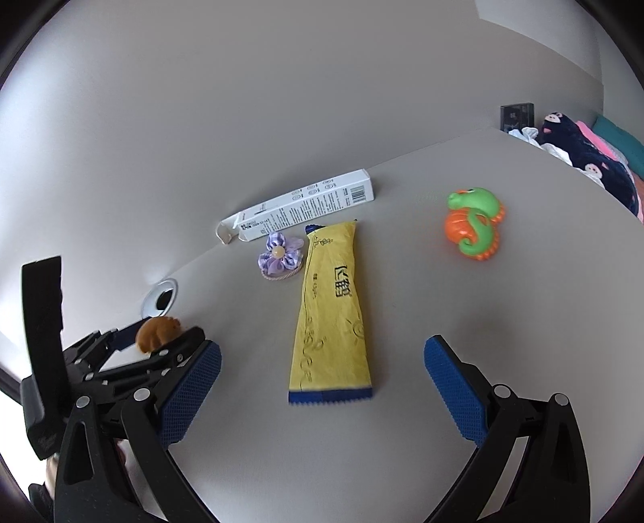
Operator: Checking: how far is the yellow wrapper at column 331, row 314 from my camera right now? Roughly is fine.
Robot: roughly 16 centimeters
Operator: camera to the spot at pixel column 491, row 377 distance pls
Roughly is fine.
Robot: roughly 11 centimeters
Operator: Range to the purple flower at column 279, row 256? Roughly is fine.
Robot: roughly 22 centimeters
